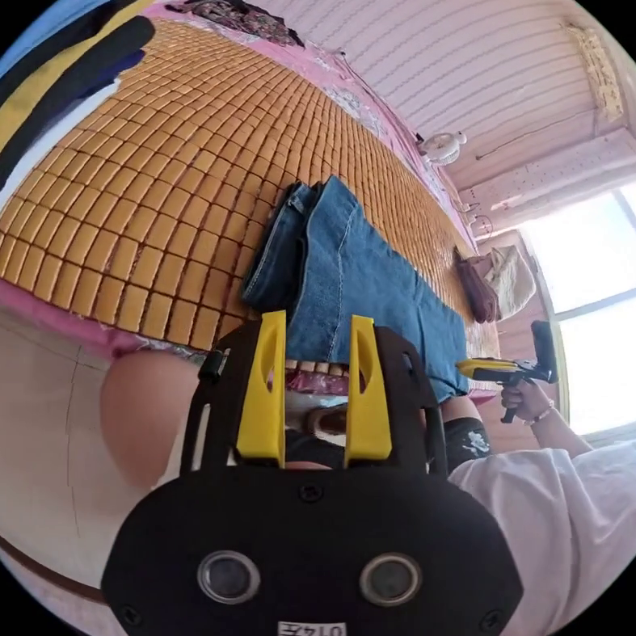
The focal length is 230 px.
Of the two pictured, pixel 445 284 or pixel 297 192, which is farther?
pixel 445 284

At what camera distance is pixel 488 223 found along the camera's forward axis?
62.52 inches

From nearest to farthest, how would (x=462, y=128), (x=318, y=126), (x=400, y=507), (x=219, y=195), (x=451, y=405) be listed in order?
1. (x=400, y=507)
2. (x=219, y=195)
3. (x=318, y=126)
4. (x=451, y=405)
5. (x=462, y=128)

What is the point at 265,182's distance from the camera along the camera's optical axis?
282 millimetres

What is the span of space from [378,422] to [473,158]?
8.525 feet

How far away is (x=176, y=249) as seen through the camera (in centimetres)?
19.3

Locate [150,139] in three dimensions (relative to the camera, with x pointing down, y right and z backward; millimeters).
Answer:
(-219, -209, -180)

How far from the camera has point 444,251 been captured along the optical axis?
76.1 cm

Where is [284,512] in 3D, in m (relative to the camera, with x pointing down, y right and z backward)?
(0.046, -0.008, -0.042)

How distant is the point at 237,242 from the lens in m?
0.24

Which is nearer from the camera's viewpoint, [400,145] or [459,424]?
[459,424]

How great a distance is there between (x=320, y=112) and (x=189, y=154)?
45.4cm

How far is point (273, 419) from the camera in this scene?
69mm

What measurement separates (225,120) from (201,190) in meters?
0.17

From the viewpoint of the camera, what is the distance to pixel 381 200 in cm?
52.2

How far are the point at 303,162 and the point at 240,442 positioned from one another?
1.404ft

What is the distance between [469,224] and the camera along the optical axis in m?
1.30

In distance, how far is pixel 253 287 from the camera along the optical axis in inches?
8.08

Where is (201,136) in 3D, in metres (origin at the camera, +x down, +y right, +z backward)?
(-0.248, -0.161, -0.227)

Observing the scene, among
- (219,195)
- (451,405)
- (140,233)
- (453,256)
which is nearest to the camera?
(140,233)

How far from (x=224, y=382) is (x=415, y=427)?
0.227 ft

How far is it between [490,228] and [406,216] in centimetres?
168.2

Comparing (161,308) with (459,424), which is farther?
(459,424)
